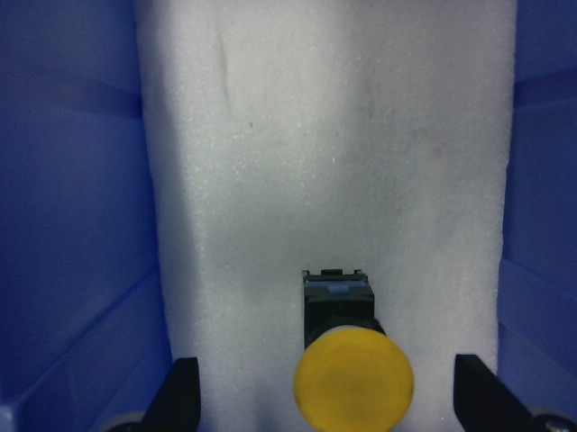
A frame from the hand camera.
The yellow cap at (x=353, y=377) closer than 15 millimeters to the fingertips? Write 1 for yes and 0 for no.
0
